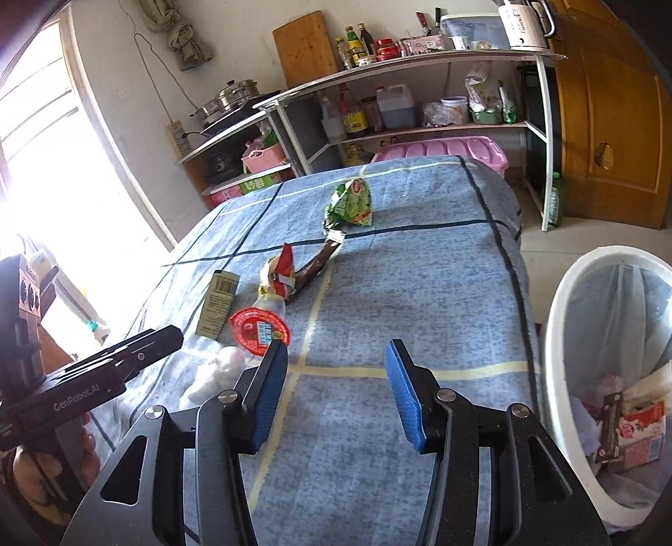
Of point x=292, y=494 and point x=375, y=140, which sits deeper in the scene? Answer in JSON.
Answer:
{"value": "point x=375, y=140"}
Where in the image can you see a red lid? Answer in JSON.
Answer:
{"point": [259, 326]}
Which of the tissue or point x=360, y=504 is the shorter distance from the camera? Answer in JSON.
Answer:
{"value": "point x=360, y=504"}
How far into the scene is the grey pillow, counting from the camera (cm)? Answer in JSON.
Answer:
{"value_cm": null}
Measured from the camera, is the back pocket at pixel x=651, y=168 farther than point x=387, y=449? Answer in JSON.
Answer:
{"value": null}
